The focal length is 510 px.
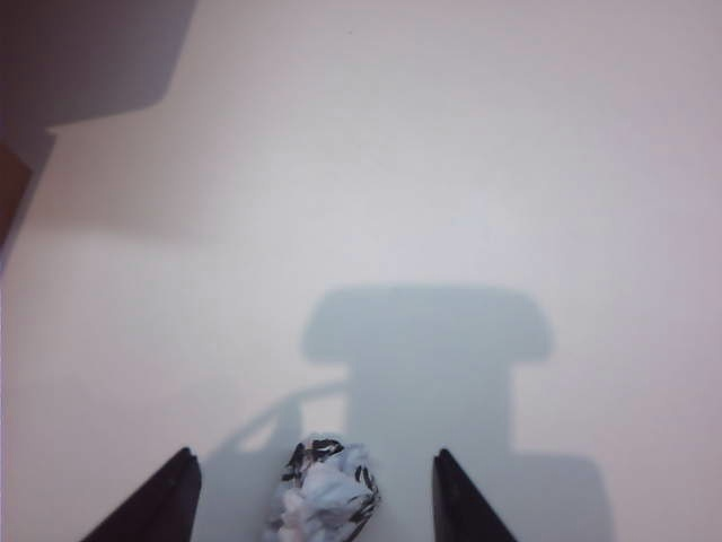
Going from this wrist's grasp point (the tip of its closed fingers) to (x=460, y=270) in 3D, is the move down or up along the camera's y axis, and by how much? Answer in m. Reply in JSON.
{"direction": "up", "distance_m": 0.037}

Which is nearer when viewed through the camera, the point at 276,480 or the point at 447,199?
the point at 276,480

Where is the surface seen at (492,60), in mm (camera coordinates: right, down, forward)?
(55, -91, 226)

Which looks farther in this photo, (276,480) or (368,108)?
(368,108)

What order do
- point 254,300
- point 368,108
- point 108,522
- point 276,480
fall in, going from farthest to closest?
point 368,108 → point 254,300 → point 276,480 → point 108,522

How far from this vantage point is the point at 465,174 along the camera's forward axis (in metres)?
0.21

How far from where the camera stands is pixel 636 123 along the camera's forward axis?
0.21 meters

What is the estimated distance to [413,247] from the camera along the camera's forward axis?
196 millimetres

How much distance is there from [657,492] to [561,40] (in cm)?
18.5

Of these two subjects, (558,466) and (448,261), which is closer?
(558,466)

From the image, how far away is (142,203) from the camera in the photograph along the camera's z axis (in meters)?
0.20

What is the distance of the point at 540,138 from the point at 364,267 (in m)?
0.09

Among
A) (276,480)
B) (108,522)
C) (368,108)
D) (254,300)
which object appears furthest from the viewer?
(368,108)

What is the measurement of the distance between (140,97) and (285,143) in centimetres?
6.8

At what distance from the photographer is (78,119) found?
21.8cm

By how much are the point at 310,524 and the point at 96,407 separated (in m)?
0.09

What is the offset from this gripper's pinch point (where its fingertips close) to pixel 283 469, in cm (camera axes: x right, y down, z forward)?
(-1.8, 2.7, 7.1)

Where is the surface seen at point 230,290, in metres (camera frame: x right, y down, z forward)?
(-0.051, 0.008, 0.191)

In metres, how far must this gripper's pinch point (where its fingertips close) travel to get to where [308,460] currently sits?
0.07

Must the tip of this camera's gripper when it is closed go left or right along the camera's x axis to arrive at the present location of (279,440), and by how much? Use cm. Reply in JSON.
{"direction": "left", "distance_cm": 2.1}

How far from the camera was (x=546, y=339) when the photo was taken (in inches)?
7.20

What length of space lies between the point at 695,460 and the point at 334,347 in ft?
0.41

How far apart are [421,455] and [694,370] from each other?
9.9 cm

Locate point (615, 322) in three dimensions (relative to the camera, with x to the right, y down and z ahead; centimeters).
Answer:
(8.9, 1.9, 18.5)

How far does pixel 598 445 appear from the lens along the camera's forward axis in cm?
17.0

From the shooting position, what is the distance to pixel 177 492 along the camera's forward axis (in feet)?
0.28

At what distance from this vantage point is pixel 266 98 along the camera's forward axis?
220 mm
